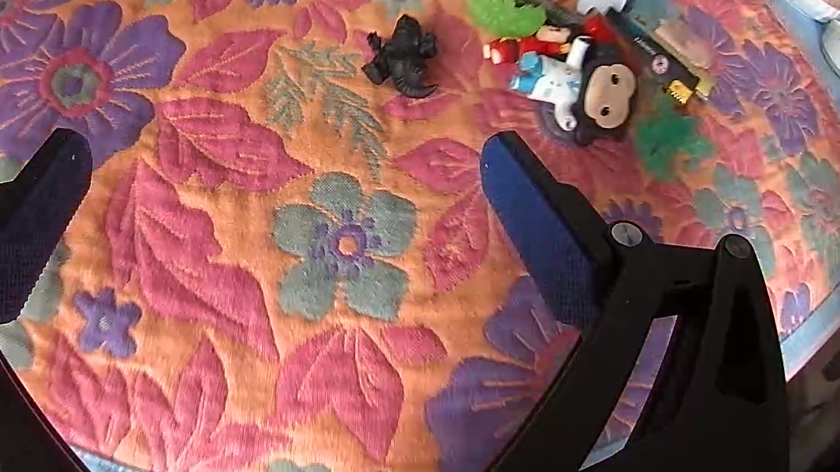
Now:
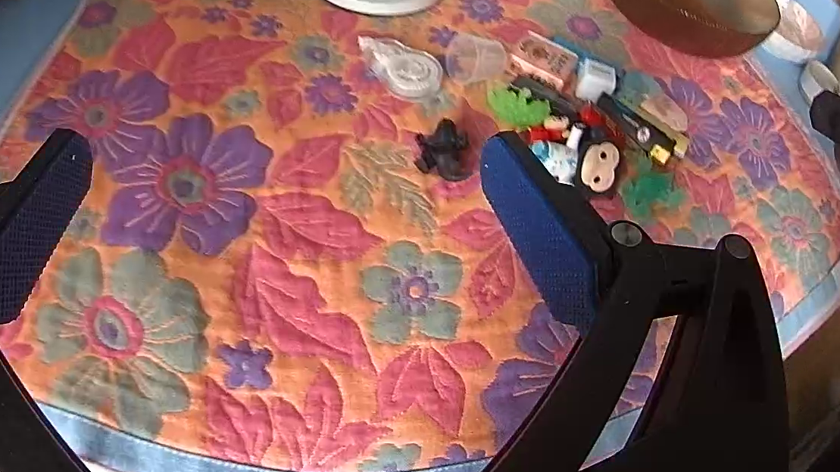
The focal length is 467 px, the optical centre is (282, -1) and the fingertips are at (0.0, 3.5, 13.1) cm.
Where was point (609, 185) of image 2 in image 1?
[620, 121]
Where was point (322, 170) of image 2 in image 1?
[243, 72]
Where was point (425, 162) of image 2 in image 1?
[376, 69]
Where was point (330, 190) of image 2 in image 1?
[249, 98]
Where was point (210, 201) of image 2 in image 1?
[98, 103]
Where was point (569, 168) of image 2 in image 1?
[570, 93]
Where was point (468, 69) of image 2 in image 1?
out of view
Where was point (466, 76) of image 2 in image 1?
out of view
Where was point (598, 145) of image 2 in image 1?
[608, 66]
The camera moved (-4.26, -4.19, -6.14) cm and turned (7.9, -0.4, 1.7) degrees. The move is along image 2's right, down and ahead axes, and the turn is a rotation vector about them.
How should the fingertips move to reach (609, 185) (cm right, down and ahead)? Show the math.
Same point in image 1: (620, 121)
Lens distortion: too large to triangulate
Depth by eye ≈ 22.8 cm
Right of the camera ≈ 21.0 cm
Down from the camera ≈ 12.0 cm
From the fingertips = (right, down, depth) − fingertips = (21.0, 12.0, 22.8) − (0.0, 3.5, 13.1) = (21.0, 8.5, 9.7) cm
Between the fingers? no
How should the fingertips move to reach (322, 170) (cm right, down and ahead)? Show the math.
Same point in image 1: (243, 72)
Lens distortion: small
With the camera's turn undone = (243, 72) rotated by (-7.9, 0.4, -1.7) degrees = (248, 141)
Parallax in x = 248 − 322 = -74 px
Pixels from centre = 248 − 282 = -34 px
Depth = (focal length × move right − pixels from centre × move ahead) ÷ parallax = (467 × (-4.26) − (-34) × (-6.14)) ÷ (-74) = (-1989.42 − 208.76) ÷ (-74) = -2198.18 ÷ (-74) = 29.7 cm
Right of the camera ≈ 2.6 cm
Down from the camera ≈ 11.5 cm
From the fingertips = (right, down, depth) − fingertips = (2.6, 11.5, 29.7) − (0.0, 3.5, 13.1) = (2.6, 8.0, 16.6) cm
Between the fingers? no
